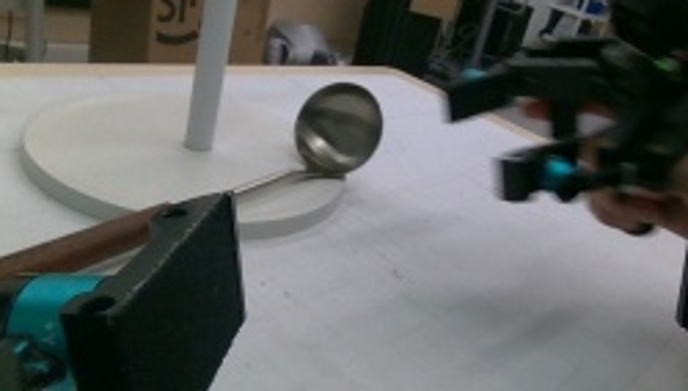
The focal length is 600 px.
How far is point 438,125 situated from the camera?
665 millimetres

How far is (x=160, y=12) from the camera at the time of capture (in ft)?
5.778

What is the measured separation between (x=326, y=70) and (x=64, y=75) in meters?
0.323

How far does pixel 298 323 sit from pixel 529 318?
141 mm

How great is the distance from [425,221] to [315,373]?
0.189 meters

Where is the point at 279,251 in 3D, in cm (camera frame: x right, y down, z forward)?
(-3.6, 3.3, 35.0)

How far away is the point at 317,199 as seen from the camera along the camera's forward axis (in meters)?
0.395

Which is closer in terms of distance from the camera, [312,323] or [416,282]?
[312,323]

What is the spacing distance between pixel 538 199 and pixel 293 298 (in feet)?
0.968

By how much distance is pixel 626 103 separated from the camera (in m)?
0.275

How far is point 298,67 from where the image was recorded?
0.739 metres

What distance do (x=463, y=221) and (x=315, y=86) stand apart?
0.301 m

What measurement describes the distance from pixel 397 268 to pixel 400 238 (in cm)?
3.9

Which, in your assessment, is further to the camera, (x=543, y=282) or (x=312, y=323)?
(x=543, y=282)

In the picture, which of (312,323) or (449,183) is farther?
(449,183)

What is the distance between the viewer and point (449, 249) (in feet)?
1.317

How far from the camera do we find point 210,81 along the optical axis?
0.402 m

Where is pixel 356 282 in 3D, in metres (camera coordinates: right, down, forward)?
(0.008, 0.049, 0.339)

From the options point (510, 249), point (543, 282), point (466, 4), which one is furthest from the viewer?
point (466, 4)

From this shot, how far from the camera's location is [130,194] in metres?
0.350

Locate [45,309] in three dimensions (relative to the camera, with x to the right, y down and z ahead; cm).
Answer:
(-3.8, 1.5, 8.0)

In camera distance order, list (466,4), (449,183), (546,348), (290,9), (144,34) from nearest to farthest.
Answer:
1. (546,348)
2. (449,183)
3. (144,34)
4. (290,9)
5. (466,4)

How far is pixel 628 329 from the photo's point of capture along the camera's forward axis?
14.04 inches
